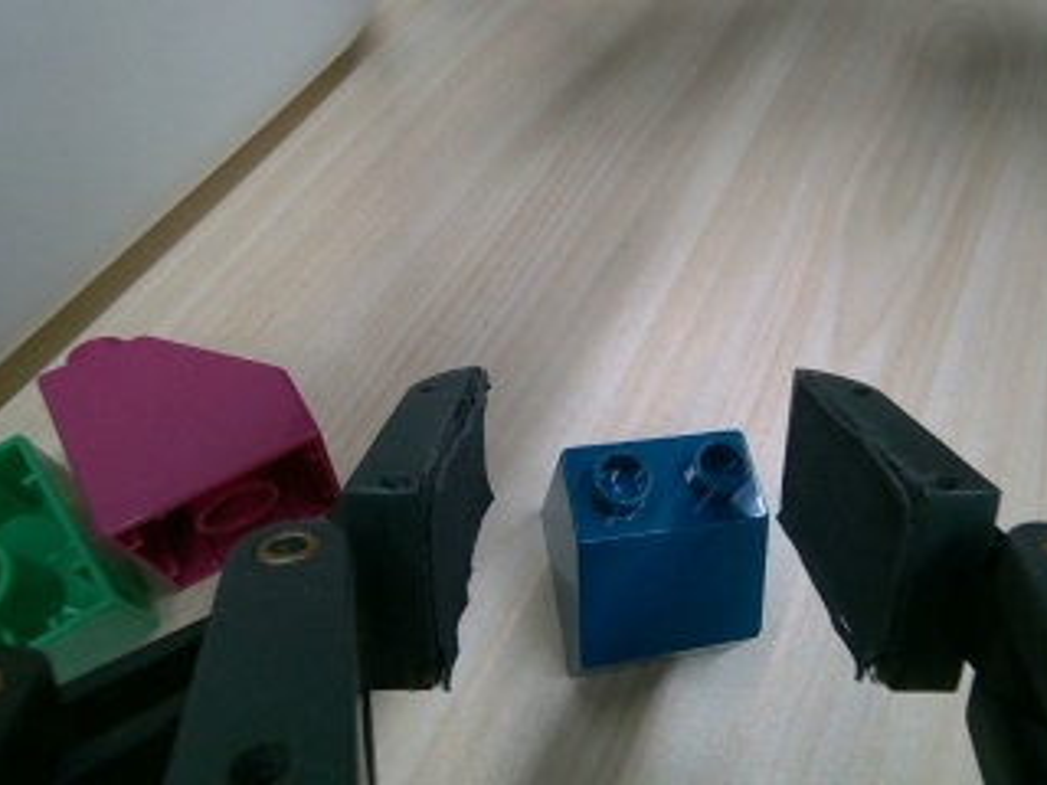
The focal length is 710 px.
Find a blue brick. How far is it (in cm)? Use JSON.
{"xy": [665, 547], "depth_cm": 11.1}
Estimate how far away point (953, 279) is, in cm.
18.5
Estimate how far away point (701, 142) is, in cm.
19.6
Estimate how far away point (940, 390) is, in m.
0.167
